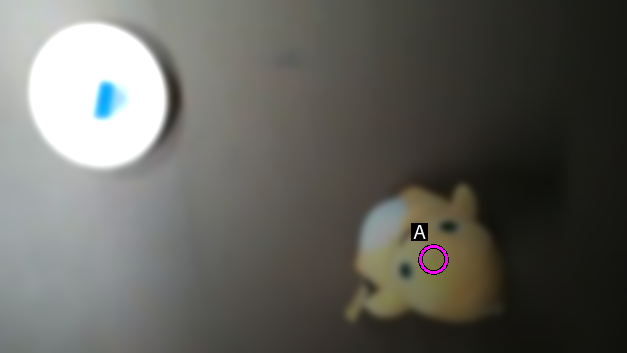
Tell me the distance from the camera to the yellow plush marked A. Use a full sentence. The camera sees the yellow plush marked A at a depth of 0.408 metres.
